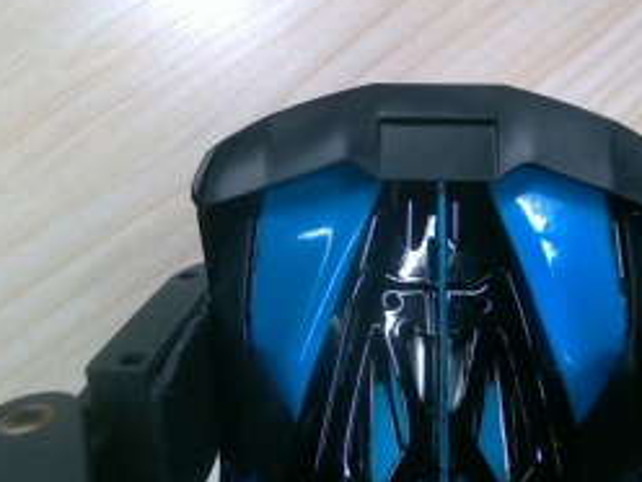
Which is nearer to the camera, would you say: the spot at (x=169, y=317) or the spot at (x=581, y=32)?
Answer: The spot at (x=169, y=317)
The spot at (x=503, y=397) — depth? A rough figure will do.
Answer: 7 cm
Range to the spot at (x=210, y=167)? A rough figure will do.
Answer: 8 cm
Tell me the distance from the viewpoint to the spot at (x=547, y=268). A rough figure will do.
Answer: 7 cm
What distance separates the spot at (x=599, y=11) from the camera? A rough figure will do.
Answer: 17 cm
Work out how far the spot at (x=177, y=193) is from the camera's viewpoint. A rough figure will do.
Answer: 16 cm
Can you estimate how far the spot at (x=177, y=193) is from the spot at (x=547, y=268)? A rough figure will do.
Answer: 11 cm
